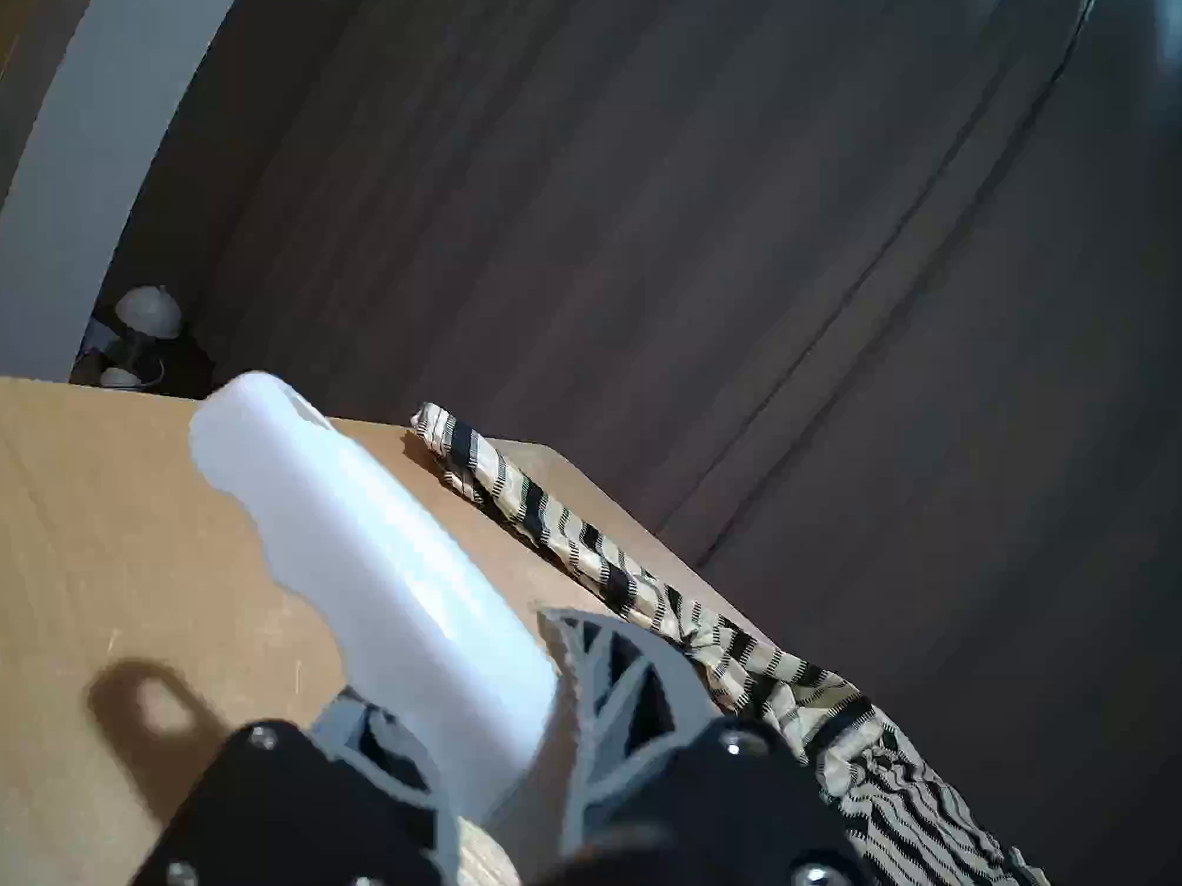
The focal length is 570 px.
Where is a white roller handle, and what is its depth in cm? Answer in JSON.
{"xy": [435, 648], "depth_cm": 8.7}
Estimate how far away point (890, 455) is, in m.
0.90
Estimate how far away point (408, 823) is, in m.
0.07
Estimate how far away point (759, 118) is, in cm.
100.5
